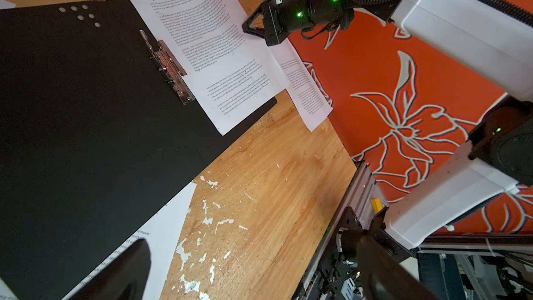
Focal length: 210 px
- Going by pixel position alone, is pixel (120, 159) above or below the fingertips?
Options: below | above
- above
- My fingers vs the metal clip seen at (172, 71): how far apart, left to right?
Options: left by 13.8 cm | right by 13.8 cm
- left by 13.8 cm
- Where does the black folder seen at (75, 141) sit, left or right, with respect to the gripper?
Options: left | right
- left
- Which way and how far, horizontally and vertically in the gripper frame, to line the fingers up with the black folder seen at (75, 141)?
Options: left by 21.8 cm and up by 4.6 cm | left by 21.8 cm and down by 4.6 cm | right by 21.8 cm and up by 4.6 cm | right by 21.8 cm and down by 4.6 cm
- left by 21.8 cm and down by 4.6 cm
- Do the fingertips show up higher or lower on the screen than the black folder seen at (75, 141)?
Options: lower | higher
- lower
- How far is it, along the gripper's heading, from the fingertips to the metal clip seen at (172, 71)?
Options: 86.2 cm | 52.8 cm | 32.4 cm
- 32.4 cm
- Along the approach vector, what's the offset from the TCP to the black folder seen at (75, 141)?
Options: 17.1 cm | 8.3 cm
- 17.1 cm
